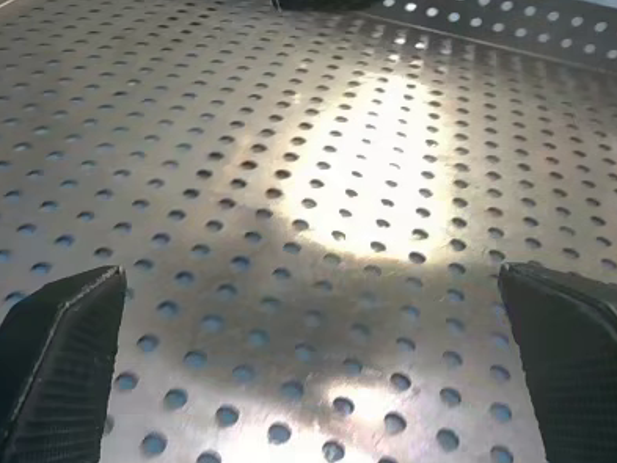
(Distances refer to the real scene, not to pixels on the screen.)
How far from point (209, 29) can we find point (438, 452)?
283 millimetres

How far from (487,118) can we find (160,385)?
0.237 metres

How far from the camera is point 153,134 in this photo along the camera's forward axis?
0.871ft

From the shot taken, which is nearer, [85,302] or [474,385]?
[85,302]

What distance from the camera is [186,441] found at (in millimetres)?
157

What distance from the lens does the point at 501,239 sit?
0.811 feet

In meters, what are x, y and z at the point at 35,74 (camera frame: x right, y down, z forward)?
(-0.136, -0.079, 0.292)

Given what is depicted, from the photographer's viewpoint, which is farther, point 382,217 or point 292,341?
point 382,217

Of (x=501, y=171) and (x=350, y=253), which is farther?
(x=501, y=171)

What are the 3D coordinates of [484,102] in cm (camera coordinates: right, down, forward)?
(9.5, -7.1, 34.5)

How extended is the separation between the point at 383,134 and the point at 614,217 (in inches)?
4.18

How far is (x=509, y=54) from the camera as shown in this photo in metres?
0.408

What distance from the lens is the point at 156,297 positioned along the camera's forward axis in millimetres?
193

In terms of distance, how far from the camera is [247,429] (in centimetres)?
16.3

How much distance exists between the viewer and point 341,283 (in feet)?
0.701

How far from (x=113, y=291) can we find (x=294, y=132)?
20.3 cm

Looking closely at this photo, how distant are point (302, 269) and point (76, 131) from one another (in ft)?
0.398

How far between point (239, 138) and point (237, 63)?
0.255 feet

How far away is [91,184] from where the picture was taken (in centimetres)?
23.1

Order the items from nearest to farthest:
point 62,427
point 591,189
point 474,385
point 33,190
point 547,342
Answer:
point 62,427
point 547,342
point 474,385
point 33,190
point 591,189

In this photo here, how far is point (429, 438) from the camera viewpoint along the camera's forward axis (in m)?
0.171

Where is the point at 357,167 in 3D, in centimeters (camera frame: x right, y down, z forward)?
(2.1, -2.8, 27.2)

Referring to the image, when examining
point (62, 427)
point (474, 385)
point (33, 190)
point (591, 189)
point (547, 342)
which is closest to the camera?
point (62, 427)
